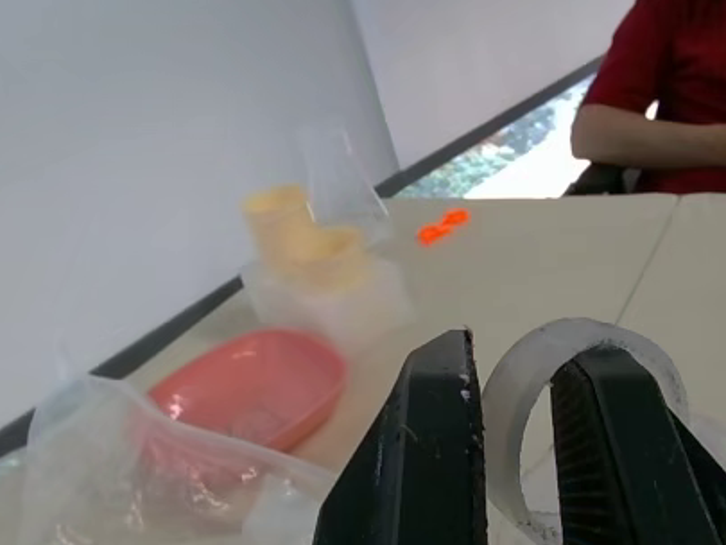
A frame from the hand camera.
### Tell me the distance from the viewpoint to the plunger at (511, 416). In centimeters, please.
8.8 cm

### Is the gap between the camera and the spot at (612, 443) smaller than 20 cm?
yes

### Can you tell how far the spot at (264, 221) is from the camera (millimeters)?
573 mm

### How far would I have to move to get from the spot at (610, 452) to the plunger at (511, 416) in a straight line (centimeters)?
2.3 cm

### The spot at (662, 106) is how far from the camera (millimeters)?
1053 mm

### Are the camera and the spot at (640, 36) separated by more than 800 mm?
yes

